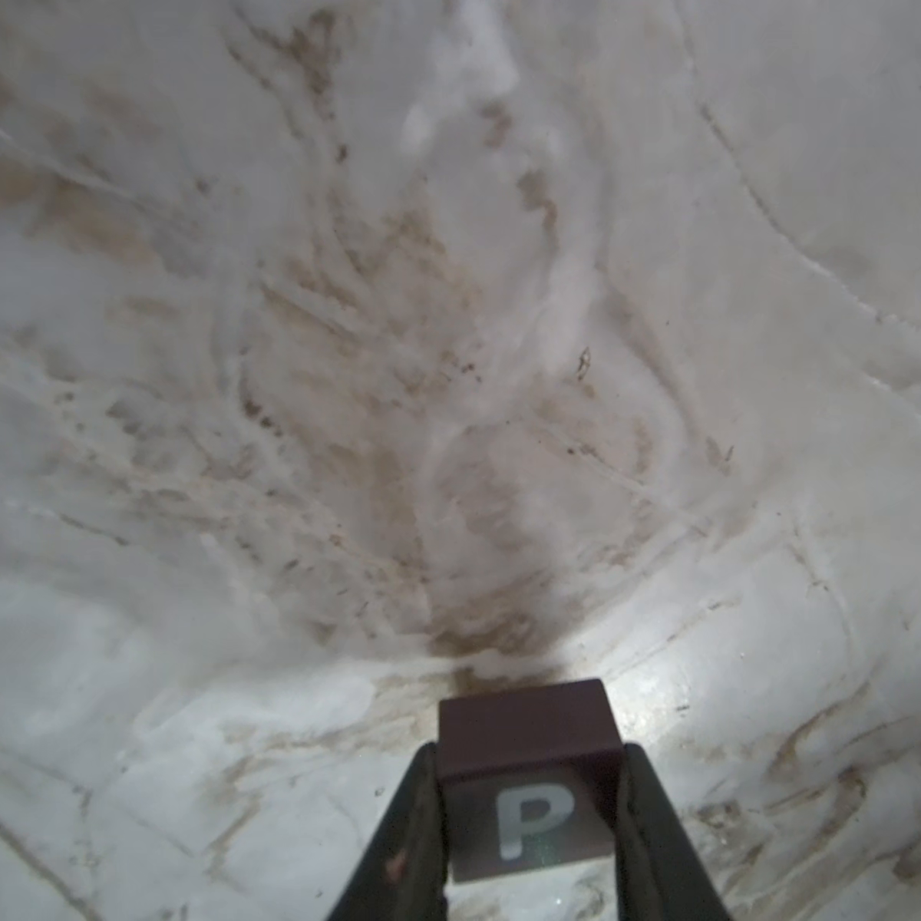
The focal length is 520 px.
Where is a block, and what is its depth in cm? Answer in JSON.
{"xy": [528, 746], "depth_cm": 8.5}
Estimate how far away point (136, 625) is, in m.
0.106
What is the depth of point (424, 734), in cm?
11.8
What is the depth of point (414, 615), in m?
0.112
